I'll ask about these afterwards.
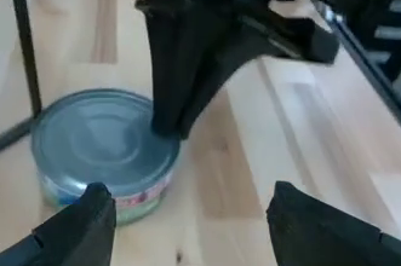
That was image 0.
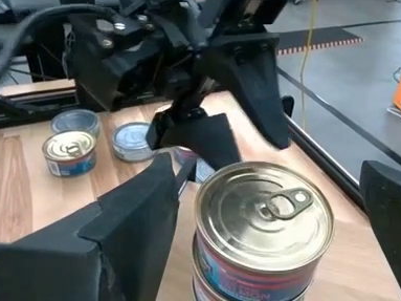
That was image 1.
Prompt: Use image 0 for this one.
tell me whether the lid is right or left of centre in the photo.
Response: left

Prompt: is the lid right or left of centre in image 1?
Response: right

